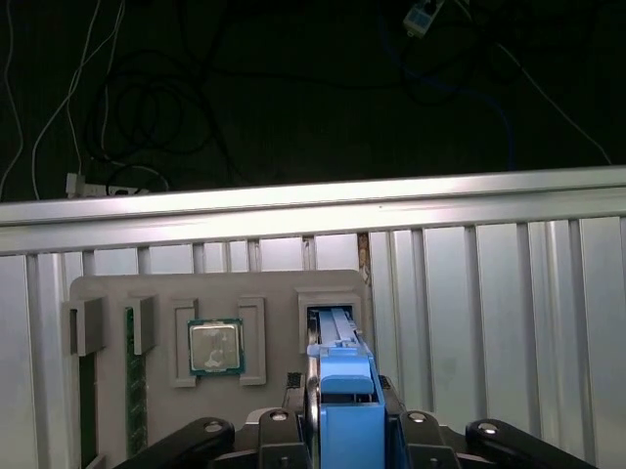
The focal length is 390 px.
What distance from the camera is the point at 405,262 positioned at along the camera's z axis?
0.935 ft

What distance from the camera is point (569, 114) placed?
1137 millimetres

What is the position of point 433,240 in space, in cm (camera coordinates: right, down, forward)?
(8.9, 0.1, 28.6)

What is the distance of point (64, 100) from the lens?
1110mm

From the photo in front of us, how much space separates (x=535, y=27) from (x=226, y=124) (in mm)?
955

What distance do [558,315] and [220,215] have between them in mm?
262

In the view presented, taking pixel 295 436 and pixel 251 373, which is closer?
pixel 295 436

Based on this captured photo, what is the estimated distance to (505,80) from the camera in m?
1.129

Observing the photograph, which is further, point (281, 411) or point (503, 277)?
point (503, 277)

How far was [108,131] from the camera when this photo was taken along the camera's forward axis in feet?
3.631

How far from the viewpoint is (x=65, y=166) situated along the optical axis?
1103mm

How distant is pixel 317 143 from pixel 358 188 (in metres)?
0.860

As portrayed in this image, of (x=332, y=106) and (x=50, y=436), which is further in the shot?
(x=332, y=106)

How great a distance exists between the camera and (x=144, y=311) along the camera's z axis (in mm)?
255

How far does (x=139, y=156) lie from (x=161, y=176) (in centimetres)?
8.8

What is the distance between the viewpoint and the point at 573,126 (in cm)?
113.7

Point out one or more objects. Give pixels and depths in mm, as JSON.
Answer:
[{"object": "disk", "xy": [349, 386], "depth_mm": 124}, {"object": "memory stick", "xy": [135, 392], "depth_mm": 253}, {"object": "processor chip", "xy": [216, 346], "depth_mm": 259}, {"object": "grey holder tray", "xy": [265, 294], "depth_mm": 272}]

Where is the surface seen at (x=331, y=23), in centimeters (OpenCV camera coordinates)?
(5.2, -62.5, 111.0)
